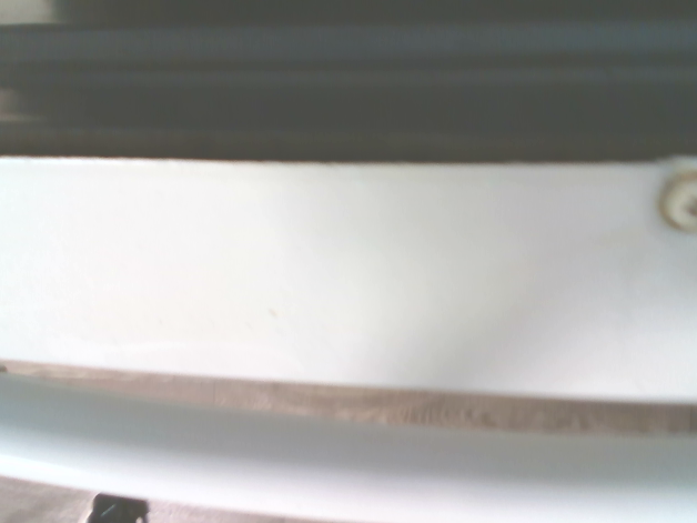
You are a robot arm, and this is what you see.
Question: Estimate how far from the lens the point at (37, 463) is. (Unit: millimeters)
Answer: 182mm

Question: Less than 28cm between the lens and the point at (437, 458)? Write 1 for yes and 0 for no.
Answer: 1

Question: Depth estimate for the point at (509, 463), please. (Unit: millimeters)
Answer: 180mm

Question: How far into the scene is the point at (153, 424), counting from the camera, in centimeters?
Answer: 18.8cm

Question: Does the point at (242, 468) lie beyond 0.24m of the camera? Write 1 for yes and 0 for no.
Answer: 0

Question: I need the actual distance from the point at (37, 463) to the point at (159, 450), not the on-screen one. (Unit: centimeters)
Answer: 3.3cm

